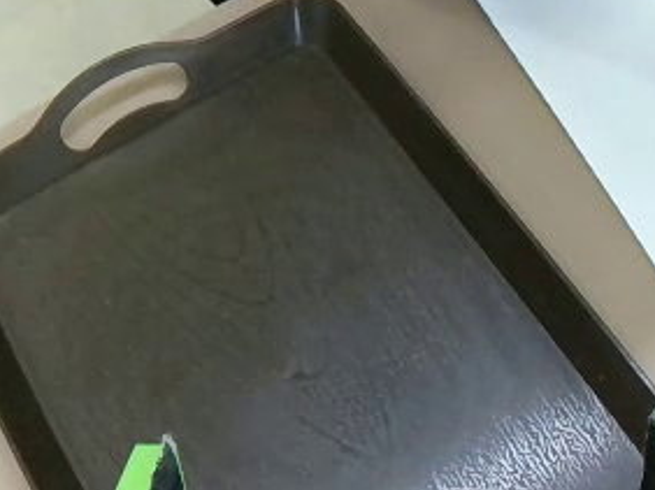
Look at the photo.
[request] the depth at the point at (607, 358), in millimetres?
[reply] Its depth is about 418 mm.
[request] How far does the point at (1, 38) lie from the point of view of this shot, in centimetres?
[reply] About 158.8 cm from the camera.
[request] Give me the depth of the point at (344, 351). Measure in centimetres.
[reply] It's roughly 44.4 cm from the lens.
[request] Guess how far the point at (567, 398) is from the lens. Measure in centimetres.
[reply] 42.8 cm.
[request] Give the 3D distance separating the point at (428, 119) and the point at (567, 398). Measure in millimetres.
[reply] They're about 172 mm apart.
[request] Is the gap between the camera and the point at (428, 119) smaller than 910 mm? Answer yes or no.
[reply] yes
